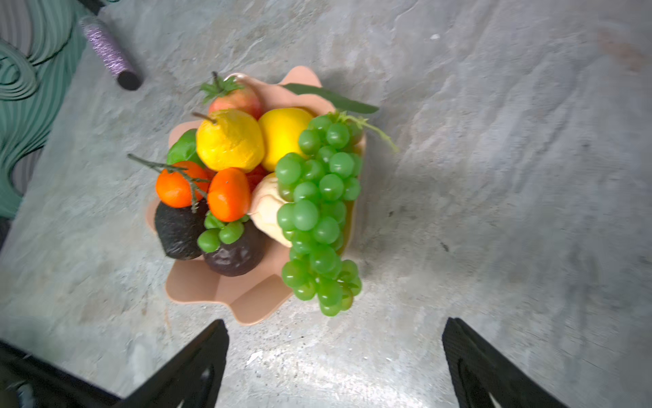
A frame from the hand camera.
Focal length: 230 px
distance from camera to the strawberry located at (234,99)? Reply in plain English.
From the look of it, the strawberry located at (234,99) is 23.4 cm from the camera.
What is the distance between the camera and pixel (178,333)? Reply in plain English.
The camera is separated from pixel (178,333) by 28.9 cm.
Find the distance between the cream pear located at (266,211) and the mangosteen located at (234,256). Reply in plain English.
Between the cream pear located at (266,211) and the mangosteen located at (234,256), the distance is 5.0 cm.
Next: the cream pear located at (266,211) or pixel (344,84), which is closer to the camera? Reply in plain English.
Looking at the cream pear located at (266,211) and pixel (344,84), the camera sits closer to the cream pear located at (266,211).
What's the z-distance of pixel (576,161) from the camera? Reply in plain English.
Along the camera's viewing axis, pixel (576,161) is 20.7 cm out.
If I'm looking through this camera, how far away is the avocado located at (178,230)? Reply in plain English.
The distance from the camera to the avocado located at (178,230) is 22.0 cm.
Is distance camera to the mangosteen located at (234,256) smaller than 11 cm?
nope
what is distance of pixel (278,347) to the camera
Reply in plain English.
Pixel (278,347) sits 24.7 cm from the camera.
